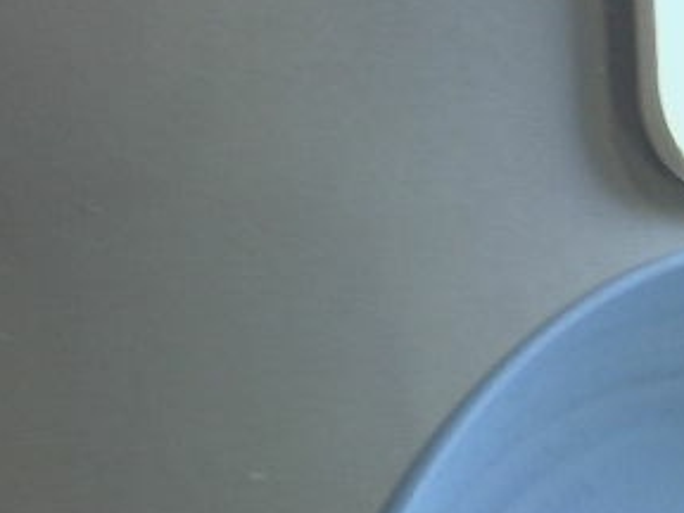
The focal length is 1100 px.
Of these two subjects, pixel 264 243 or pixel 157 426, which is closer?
pixel 157 426

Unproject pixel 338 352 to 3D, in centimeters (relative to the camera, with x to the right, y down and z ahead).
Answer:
(-0.1, 2.9, 33.3)

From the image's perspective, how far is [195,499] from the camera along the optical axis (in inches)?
11.47

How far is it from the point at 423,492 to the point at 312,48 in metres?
0.211

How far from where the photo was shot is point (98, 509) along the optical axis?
0.274 metres

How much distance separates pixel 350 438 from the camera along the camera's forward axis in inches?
12.89

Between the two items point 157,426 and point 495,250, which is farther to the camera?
point 495,250

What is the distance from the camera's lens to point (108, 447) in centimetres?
28.0

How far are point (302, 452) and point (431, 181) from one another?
0.348 feet

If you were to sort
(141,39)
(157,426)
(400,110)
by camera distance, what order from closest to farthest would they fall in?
(157,426)
(141,39)
(400,110)

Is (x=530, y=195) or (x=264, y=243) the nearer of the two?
(x=264, y=243)

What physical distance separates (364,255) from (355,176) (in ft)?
0.082

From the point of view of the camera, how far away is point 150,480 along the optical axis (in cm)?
28.4

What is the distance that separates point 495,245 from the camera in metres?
0.385

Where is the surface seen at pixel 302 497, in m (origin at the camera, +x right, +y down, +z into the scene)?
(-0.011, 0.069, 0.312)

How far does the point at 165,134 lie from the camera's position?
0.314 m

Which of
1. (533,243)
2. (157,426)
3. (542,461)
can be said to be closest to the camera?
(542,461)

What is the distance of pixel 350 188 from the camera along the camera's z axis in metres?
0.352

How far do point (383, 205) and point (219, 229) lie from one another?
6.3cm

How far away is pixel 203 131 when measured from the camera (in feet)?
1.058

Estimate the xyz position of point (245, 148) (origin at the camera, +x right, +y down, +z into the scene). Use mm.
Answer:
(-28, -32, 330)

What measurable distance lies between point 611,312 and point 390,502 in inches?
1.92
